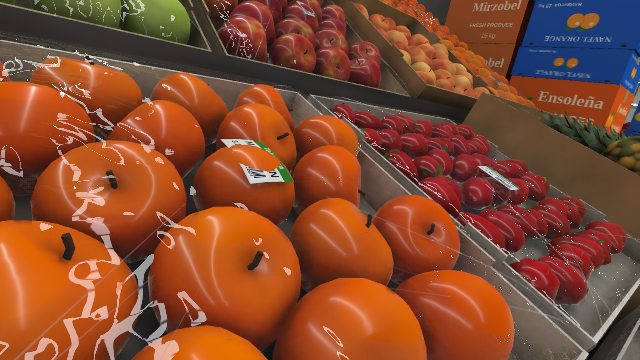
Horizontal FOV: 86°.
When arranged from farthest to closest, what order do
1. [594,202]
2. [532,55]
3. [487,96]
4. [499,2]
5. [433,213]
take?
[499,2] → [532,55] → [487,96] → [594,202] → [433,213]

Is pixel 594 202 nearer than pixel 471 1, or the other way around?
pixel 594 202

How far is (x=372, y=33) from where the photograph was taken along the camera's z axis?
815mm

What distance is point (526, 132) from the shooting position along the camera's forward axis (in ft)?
2.097

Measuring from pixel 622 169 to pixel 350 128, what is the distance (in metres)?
0.486

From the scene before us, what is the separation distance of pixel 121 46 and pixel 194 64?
0.075 m

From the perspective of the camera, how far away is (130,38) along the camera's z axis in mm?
354

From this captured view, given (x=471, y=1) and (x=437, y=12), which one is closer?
(x=471, y=1)

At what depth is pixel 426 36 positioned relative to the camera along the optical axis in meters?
1.170

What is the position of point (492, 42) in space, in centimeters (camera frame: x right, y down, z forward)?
(84.5, -67.4, 167.2)

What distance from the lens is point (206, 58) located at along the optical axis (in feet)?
1.335

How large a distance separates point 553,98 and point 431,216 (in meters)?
1.588

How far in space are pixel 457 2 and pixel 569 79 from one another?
2.328 feet

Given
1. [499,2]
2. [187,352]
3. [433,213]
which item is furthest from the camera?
[499,2]

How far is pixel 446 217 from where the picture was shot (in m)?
0.258

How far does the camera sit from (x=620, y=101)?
1.385 metres

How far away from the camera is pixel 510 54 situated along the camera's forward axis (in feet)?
5.278

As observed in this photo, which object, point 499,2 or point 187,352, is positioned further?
point 499,2

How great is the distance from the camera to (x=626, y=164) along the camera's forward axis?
540mm

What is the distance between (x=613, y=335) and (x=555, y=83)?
135.1 cm

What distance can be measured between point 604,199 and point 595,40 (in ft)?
3.920

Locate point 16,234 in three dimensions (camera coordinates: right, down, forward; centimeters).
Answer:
(-10.4, 1.9, 11.7)

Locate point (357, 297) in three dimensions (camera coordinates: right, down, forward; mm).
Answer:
(16, 52, 150)
